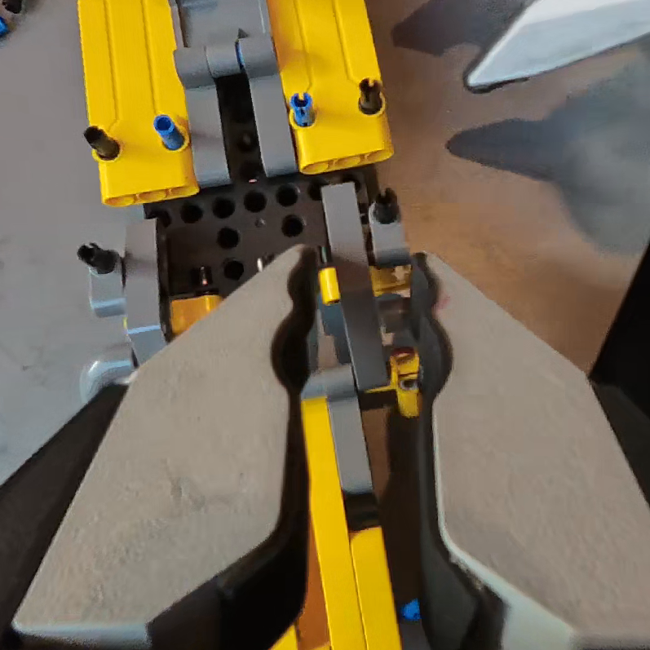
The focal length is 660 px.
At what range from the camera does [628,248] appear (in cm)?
18.0

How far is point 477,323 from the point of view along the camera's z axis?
10.6 cm

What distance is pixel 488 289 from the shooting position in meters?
0.182

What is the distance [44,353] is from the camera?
0.190m

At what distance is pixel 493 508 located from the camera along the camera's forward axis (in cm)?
7.5

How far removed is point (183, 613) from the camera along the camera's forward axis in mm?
67

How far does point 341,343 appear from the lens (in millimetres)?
157
